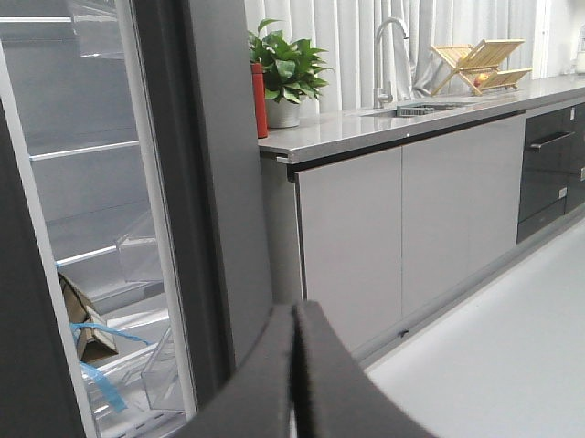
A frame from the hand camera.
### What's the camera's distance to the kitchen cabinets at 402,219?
169.6 centimetres

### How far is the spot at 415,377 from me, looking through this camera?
152.7 centimetres

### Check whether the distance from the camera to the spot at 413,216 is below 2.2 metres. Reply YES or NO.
YES

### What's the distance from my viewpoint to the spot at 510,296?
197.4 centimetres

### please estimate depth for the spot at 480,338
171.2 centimetres

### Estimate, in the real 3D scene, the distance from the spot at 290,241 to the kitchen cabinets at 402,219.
55.1 centimetres

